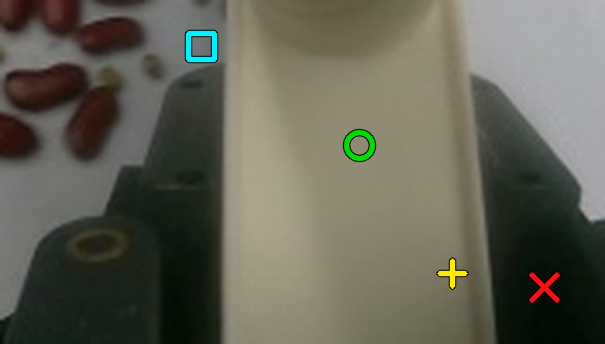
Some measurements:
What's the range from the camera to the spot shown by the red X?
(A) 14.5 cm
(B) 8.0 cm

B

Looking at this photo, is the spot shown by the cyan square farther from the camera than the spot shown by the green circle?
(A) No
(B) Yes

B

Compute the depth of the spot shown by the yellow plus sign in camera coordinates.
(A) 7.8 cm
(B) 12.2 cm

A

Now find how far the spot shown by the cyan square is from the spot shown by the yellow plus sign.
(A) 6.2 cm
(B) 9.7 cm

B

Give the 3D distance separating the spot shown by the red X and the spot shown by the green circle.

2.4 cm

